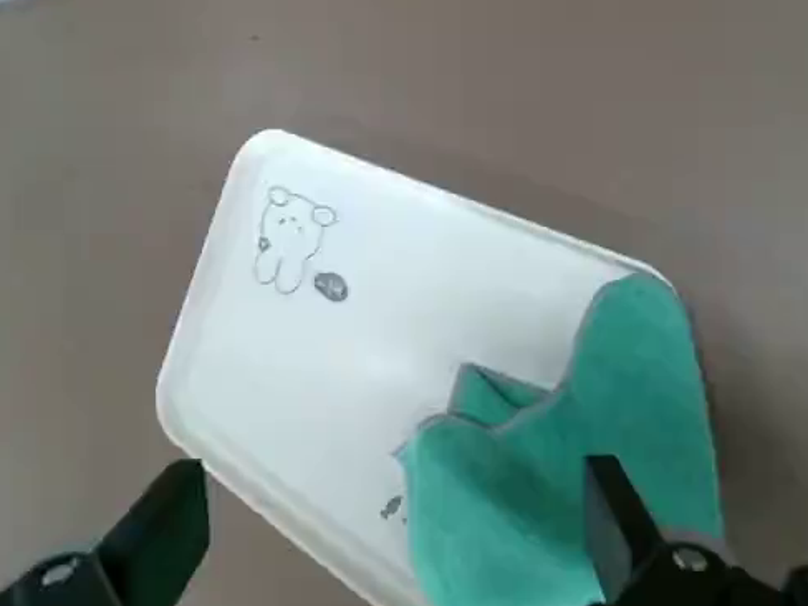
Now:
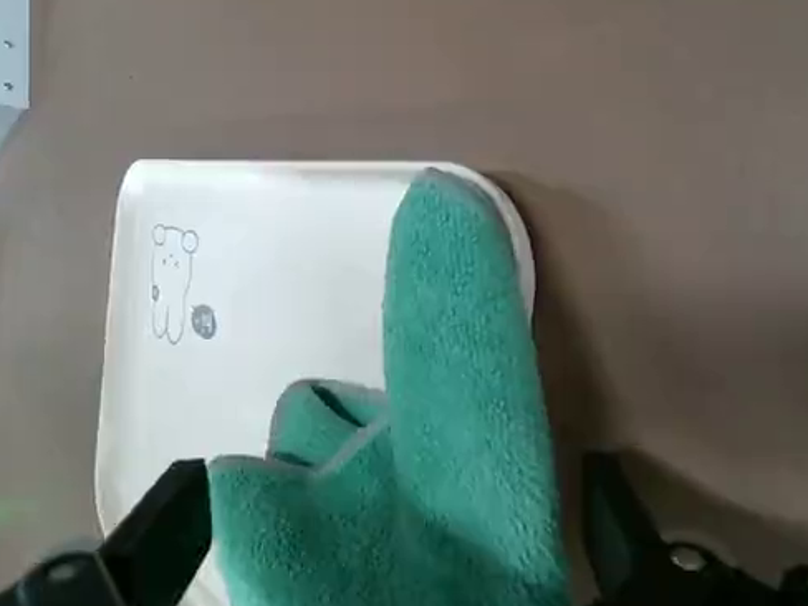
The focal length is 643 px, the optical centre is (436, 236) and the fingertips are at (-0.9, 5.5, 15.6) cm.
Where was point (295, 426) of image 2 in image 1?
[470, 397]
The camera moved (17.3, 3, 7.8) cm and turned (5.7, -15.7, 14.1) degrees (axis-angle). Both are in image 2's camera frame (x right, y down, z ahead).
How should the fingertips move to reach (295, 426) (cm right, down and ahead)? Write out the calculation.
Match in image 1: (470, 397)
Lens distortion: small
Without the rotation = (470, 397) rotated by (-5.7, 15.7, -14.1) degrees = (708, 442)
Shift in x = 708 − 295 = 413 px
Pixels from centre = 708 − 436 = 272 px
Depth = (focal length × move right − pixels from centre × move ahead) ÷ shift = (643 × 17.3 − 272 × 7.8) ÷ 413 = (11123.9 − 2121.6) ÷ 413 = 9002.3 ÷ 413 = 21.8 cm
Right of the camera = (x − centre x) × depth ÷ focal length = (295 − 436) × 21.8 ÷ 643 = -4.8 cm
Down from the camera = (y − centre y) × depth ÷ focal length = (426 − 236) × 21.8 ÷ 643 = 6.4 cm
From the fingertips = (right, down, depth) − fingertips = (-4.8, 6.4, 21.8) − (-0.9, 5.5, 15.6) = (-3.9, 0.9, 6.2) cm
Would the fingertips close on that exact spot? no
